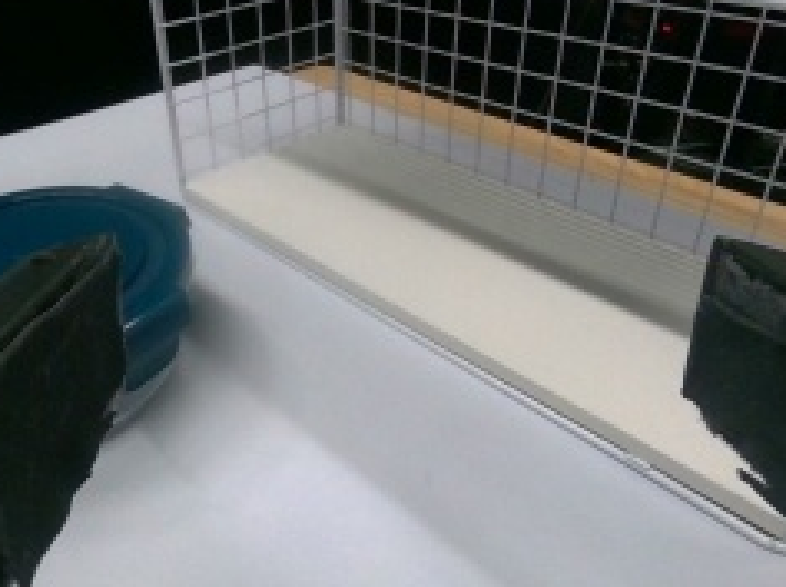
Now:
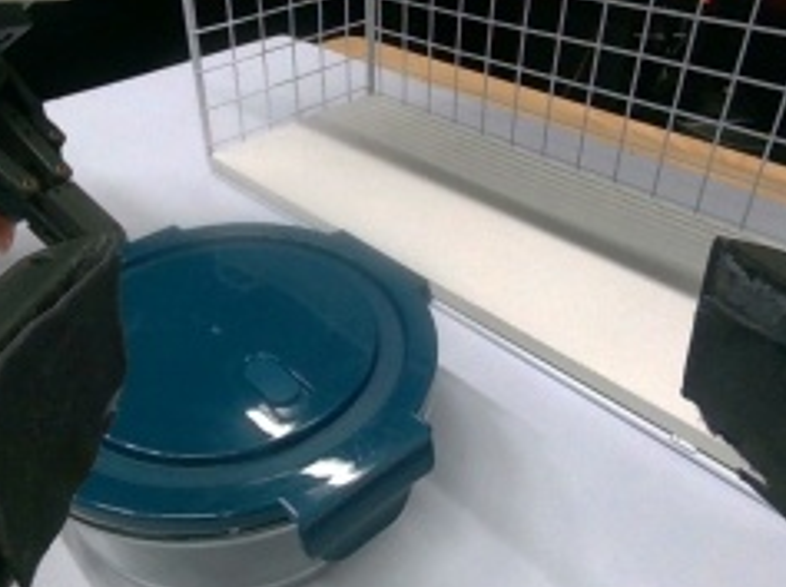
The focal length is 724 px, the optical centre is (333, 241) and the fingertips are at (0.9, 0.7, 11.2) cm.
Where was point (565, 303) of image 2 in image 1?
[526, 326]
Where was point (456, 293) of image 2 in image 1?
[418, 316]
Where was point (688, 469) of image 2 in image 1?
[644, 486]
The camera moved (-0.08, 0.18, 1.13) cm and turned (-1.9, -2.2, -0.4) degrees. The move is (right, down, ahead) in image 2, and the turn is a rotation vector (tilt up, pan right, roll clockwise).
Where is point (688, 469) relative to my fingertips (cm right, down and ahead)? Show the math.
Same point in image 1: (644, 486)
Lens distortion: small
Without the rotation = (644, 486) rotated by (1.9, 2.2, 0.4) degrees = (672, 466)
Shift in x = 672 - 688 = -16 px
Pixels from centre = 672 - 333 = 339 px
Depth = (focal length × move right - pixels from centre × move ahead) / shift = (724 × (-0.08) - 339 × 1.13) / (-16) = (-57.92 - 383.07) / (-16) = -440.99 / (-16) = 27.6 cm
Right of the camera = (x - centre x) × depth / focal length = (688 - 333) × 27.6 / 724 = 13.5 cm
Down from the camera = (y - centre y) × depth / focal length = (469 - 241) × 27.6 / 724 = 8.7 cm
From the fingertips = (right, down, depth) - fingertips = (13.5, 8.7, 27.6) - (0.9, 0.7, 11.2) = (12.6, 8.0, 16.4) cm
Between the fingers? no
